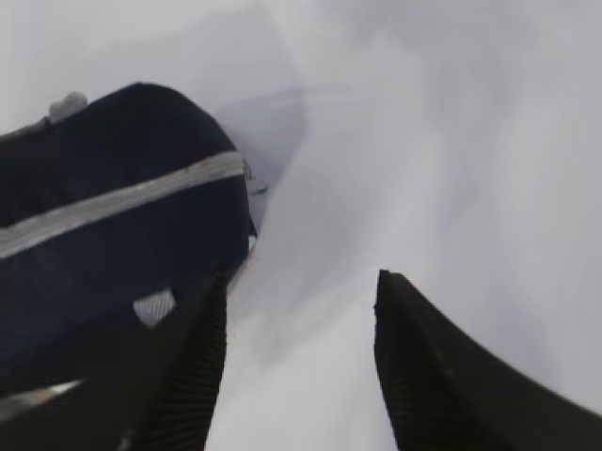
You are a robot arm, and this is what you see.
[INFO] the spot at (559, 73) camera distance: 43.4 cm
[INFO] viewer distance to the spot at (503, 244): 41.0 cm
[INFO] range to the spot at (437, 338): 8.6 cm
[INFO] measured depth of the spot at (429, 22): 45.4 cm
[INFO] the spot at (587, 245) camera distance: 40.4 cm
